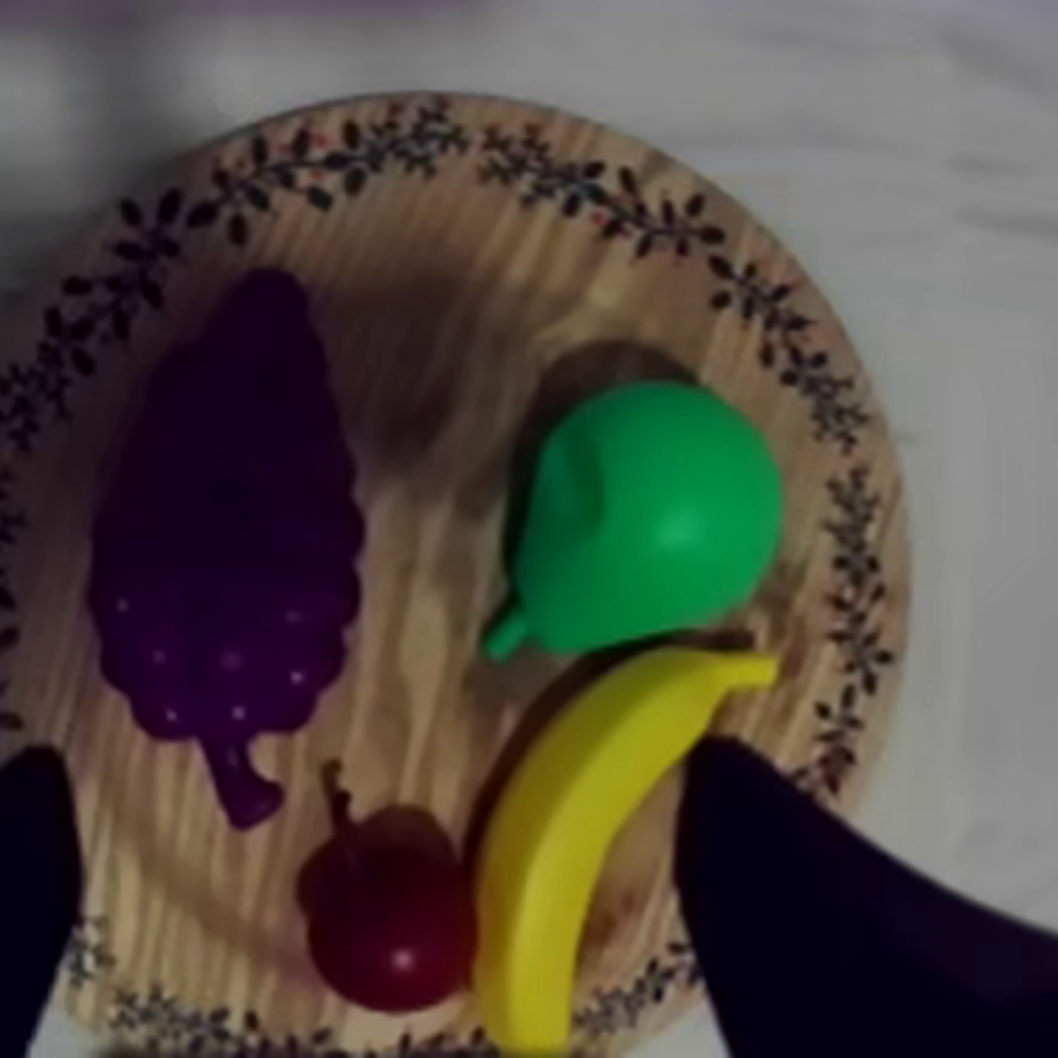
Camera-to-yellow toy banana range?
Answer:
11.3 in
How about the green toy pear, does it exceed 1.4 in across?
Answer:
yes
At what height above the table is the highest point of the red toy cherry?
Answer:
1.5 in
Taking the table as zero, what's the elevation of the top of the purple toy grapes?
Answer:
1.9 in
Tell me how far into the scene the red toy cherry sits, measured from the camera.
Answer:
11.0 in
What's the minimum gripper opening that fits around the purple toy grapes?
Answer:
2.3 in
